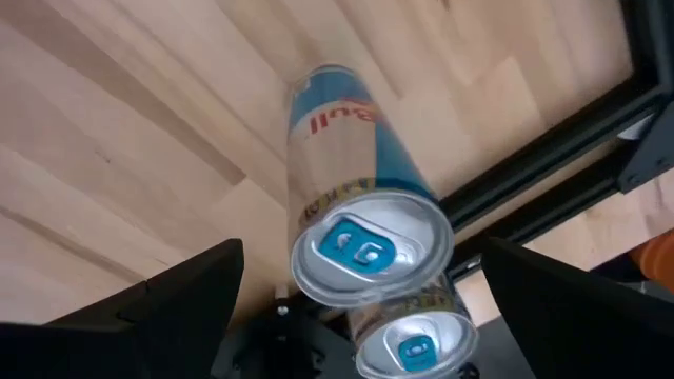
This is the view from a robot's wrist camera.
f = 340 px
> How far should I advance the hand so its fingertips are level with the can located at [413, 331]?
Approx. 1.1 centimetres
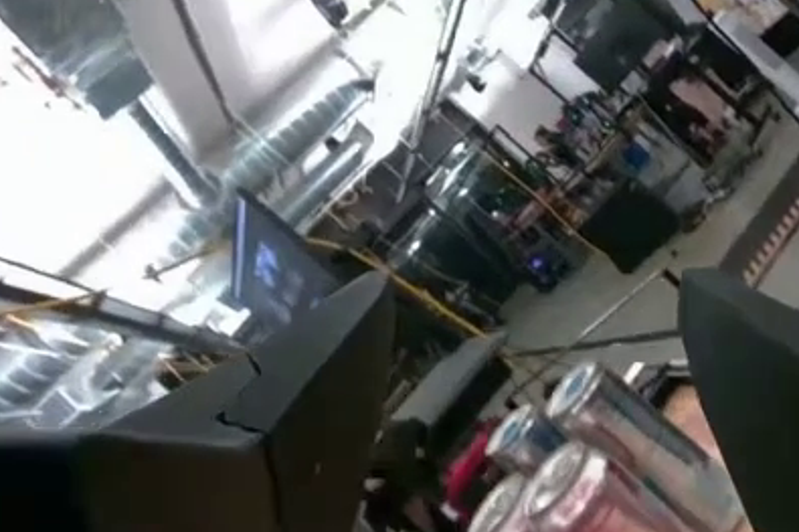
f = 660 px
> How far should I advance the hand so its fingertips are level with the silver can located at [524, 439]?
Approx. 28.8 centimetres
